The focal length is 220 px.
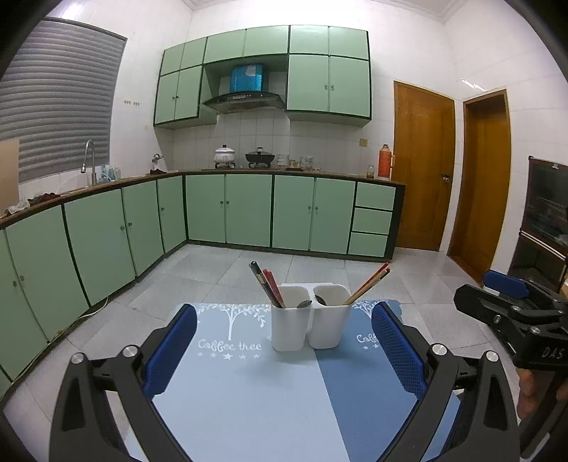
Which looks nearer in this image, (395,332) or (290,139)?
(395,332)

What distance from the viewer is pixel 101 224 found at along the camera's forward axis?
104.0cm

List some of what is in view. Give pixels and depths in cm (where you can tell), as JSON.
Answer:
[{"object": "white two-compartment utensil holder", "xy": [304, 318], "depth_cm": 36.8}, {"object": "dark appliance", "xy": [547, 220]}]

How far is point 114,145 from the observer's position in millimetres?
1469

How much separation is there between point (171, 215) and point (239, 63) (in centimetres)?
174.5

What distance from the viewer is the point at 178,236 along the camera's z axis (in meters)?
2.029

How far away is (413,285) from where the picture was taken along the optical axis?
159.6 centimetres

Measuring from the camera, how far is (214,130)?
230.6 cm

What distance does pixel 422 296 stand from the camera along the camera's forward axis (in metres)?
1.448

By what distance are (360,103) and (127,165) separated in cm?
235.1

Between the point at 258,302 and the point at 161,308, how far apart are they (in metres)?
0.654

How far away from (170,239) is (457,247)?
3387 millimetres

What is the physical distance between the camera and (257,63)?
1.714 m

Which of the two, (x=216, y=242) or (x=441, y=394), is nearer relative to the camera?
(x=441, y=394)

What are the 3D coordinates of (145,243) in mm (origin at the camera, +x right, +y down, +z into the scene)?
(-1125, 18, 1502)

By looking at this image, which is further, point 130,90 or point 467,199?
point 467,199

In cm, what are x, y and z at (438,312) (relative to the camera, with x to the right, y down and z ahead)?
(112.3, 51.4, 124.1)

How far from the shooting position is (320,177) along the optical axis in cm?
181.8
